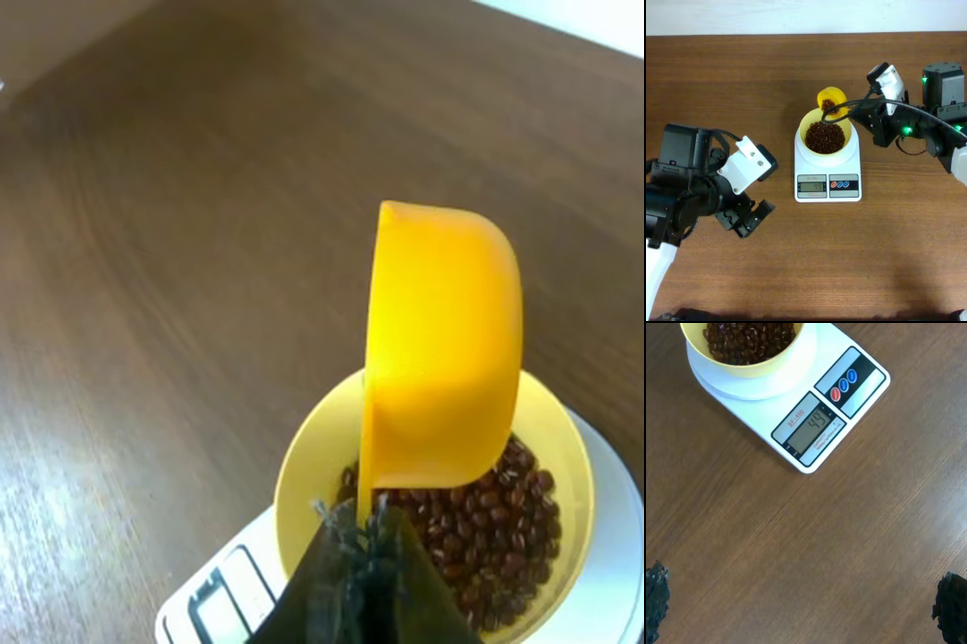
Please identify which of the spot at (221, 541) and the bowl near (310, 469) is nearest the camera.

Pretty sure it's the bowl near (310, 469).

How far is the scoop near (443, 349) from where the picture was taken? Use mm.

Roughly 95 mm from the viewpoint.

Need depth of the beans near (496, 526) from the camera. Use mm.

228 mm or so.

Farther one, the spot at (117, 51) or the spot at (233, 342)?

The spot at (117, 51) sits farther back.

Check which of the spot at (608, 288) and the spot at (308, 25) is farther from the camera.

That would be the spot at (308, 25).

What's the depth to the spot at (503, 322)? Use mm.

About 98 mm from the camera.

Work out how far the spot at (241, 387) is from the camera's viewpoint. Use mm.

379 mm.

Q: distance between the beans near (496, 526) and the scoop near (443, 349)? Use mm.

~163 mm

